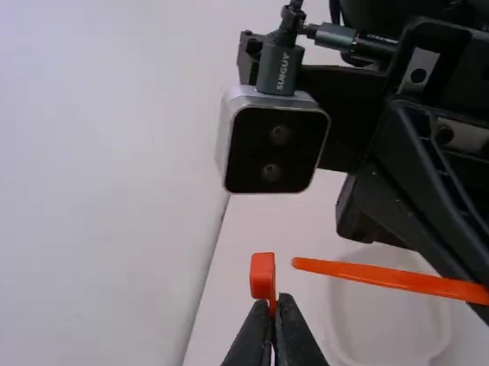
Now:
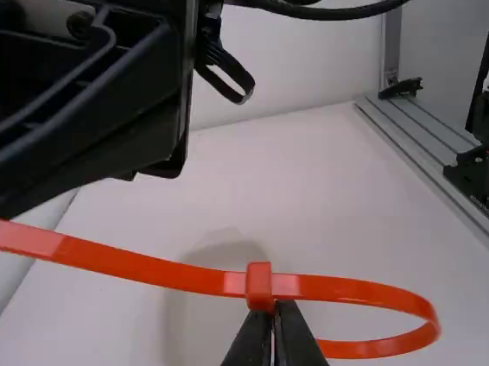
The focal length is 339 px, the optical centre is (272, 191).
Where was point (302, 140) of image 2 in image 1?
hidden
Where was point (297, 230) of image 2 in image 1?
hidden
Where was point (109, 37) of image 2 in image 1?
moved
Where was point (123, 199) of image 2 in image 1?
[266, 213]
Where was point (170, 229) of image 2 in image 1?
[314, 236]
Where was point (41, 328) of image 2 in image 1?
[231, 322]
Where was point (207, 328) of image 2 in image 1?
[369, 322]
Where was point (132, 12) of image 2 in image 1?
moved
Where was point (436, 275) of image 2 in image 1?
out of view
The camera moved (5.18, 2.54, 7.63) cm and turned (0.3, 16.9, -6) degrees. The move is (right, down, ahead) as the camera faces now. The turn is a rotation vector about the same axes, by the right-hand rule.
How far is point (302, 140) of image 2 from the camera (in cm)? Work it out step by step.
In image 1: hidden, so can't triangulate
Depth ≈ 77.3 cm
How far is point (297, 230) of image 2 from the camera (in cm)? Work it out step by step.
In image 1: hidden, so can't triangulate
Depth ≈ 52.1 cm
